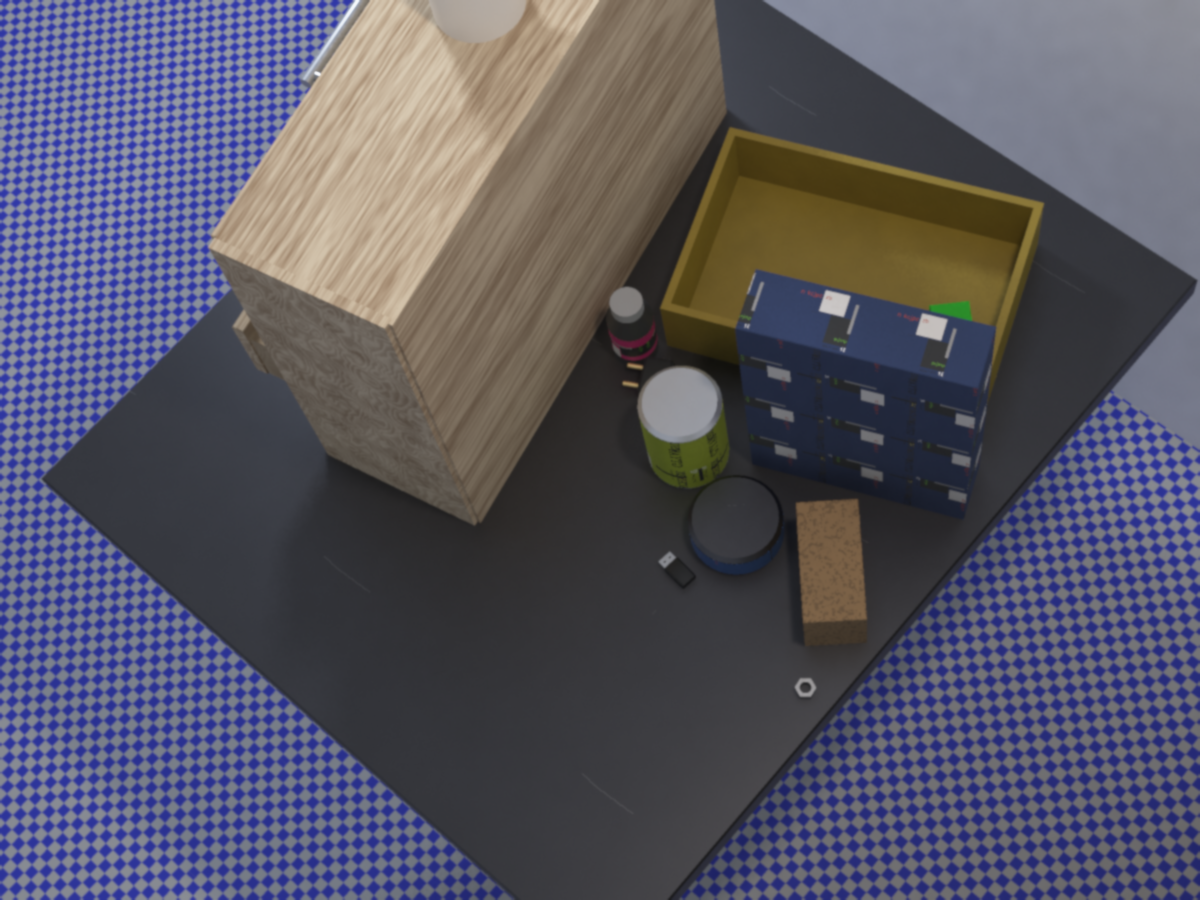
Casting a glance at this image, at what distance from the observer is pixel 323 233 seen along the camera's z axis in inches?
63.14

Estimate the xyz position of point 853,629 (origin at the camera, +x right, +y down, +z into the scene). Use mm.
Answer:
(217, 154, 1800)

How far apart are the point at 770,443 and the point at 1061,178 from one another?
2.351 ft

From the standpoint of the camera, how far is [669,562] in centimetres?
187.8

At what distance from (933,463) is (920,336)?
16.9cm

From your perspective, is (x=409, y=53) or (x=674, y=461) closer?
(x=409, y=53)

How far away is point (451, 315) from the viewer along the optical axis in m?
1.658

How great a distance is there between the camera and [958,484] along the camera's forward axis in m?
1.801

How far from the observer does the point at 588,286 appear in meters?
1.918

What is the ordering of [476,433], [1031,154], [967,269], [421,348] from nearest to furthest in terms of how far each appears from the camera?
[421,348]
[476,433]
[967,269]
[1031,154]

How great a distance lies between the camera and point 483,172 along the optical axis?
1.609 metres

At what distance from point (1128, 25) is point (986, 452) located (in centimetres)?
48.6

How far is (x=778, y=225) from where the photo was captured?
200.9cm

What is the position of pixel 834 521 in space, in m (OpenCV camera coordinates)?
(0.203, 0.062, 1.815)

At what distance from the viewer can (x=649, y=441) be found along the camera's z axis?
184.8 centimetres

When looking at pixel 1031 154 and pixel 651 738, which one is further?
pixel 1031 154

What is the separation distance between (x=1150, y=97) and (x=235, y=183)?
4.531ft
